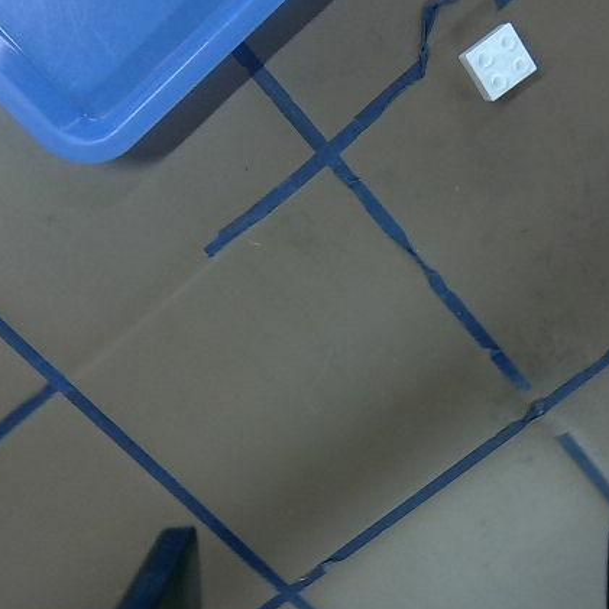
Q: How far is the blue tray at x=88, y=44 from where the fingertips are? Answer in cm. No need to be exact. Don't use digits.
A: thirty-six centimetres
